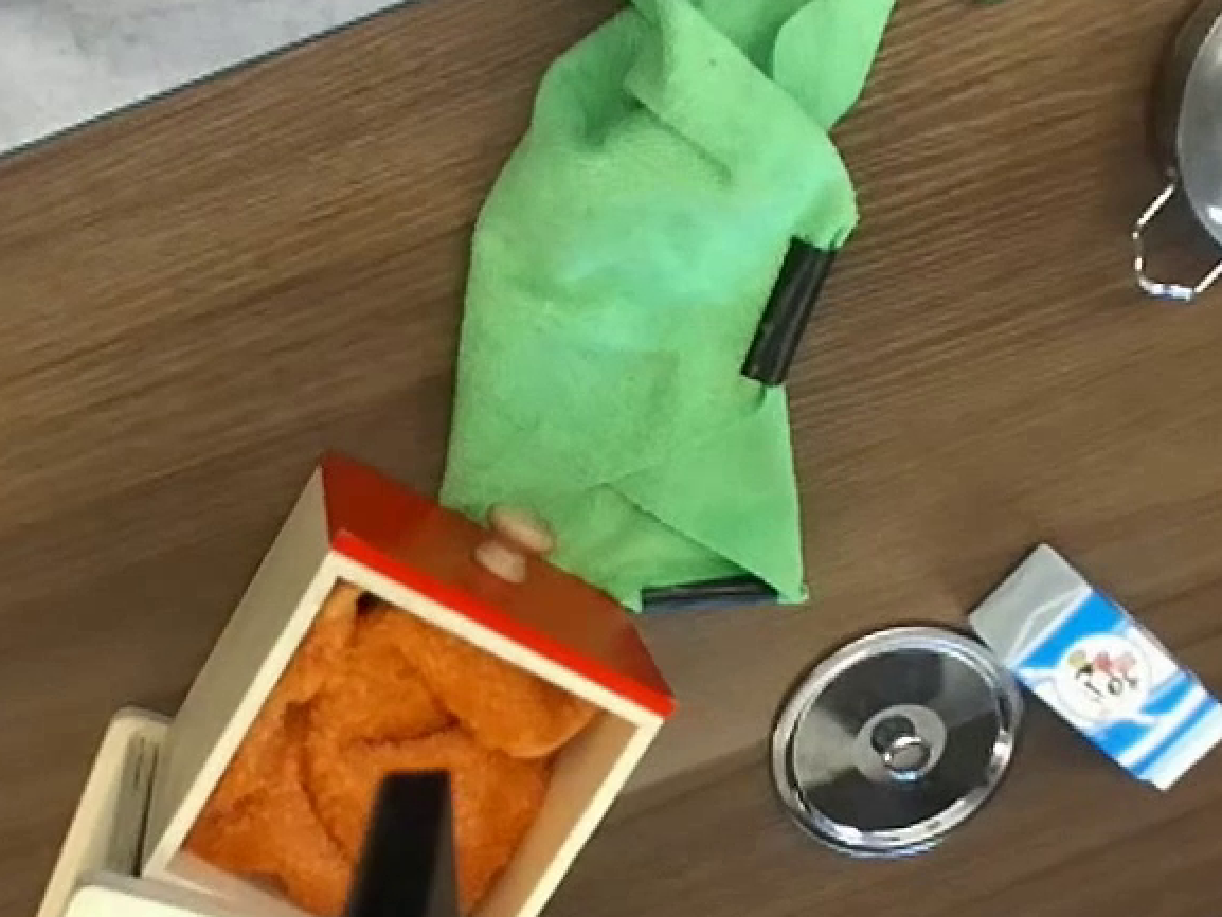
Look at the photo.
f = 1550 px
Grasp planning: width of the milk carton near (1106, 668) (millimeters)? 45
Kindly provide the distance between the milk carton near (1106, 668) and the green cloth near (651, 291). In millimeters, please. 230
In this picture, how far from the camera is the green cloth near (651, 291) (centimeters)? 49.5
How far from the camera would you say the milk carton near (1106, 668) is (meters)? 0.585
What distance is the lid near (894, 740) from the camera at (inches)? 23.8
